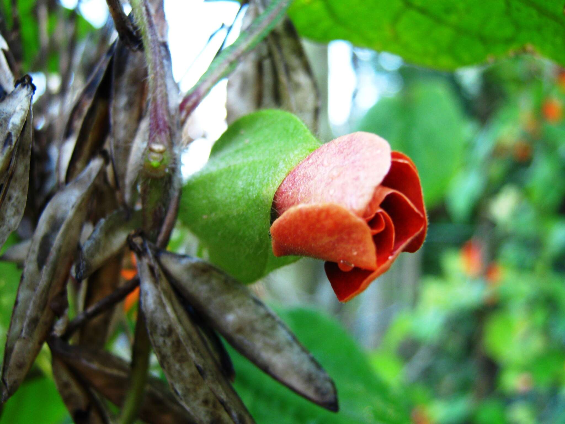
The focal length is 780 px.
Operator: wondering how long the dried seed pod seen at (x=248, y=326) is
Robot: 2.8 cm
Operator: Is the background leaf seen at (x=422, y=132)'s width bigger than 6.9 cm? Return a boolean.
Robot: false
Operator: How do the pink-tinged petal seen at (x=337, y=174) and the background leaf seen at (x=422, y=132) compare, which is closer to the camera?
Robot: the pink-tinged petal
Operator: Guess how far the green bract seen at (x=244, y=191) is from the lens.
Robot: 9.4 cm
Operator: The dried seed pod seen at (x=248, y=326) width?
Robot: 0.6 cm
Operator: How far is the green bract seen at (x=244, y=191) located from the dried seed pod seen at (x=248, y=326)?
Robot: 1.6 cm
